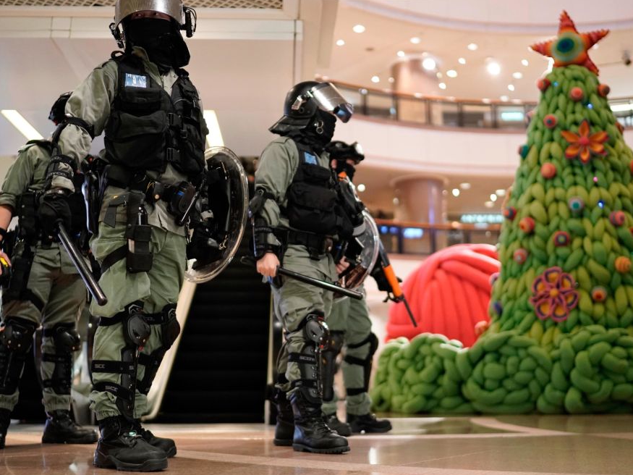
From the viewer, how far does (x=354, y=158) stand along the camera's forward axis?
16.6 ft

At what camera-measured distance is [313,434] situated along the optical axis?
3.30 meters

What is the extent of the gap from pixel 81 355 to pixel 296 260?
356cm

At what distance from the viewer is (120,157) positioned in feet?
9.51

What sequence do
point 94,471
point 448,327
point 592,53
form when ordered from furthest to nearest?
point 592,53
point 448,327
point 94,471

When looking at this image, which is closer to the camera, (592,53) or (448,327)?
(448,327)

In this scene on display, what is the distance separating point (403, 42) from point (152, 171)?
1787 centimetres

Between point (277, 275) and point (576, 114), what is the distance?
171 inches

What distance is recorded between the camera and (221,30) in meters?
5.25

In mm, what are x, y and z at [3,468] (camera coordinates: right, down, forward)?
(-1216, 899, 2779)

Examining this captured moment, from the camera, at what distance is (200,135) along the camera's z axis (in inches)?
123

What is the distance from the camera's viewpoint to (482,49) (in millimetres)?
20120

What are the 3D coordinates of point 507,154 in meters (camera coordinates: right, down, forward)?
(5.08, -2.20, 18.63)

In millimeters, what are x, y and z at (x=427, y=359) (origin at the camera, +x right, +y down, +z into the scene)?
(1063, 1170, 6760)

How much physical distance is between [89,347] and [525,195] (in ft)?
13.9

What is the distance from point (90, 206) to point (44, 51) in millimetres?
2948

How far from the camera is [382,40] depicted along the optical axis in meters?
19.7

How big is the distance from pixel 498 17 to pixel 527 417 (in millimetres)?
15445

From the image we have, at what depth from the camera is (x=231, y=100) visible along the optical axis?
5.93 metres

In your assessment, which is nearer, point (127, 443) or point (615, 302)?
point (127, 443)

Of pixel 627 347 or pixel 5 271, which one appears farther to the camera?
pixel 627 347

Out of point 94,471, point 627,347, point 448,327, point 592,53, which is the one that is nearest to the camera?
point 94,471

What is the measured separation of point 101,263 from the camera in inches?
113
